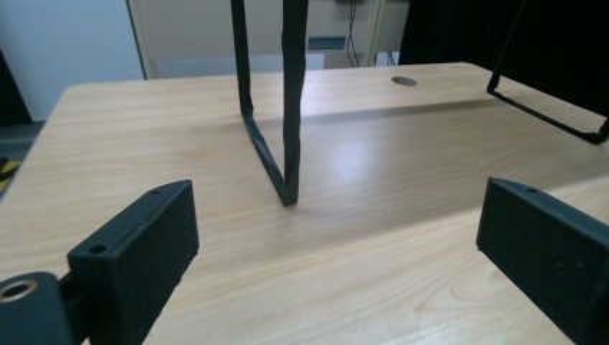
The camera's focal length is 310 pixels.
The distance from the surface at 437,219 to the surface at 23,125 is 1.845 m.
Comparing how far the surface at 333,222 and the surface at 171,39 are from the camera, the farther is the surface at 171,39.
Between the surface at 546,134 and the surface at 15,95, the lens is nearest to the surface at 546,134.
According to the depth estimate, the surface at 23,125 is 1.437 m from the camera.
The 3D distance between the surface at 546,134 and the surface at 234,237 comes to 0.505 m.
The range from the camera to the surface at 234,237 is 0.276 m.
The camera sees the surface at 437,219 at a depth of 0.313 m.
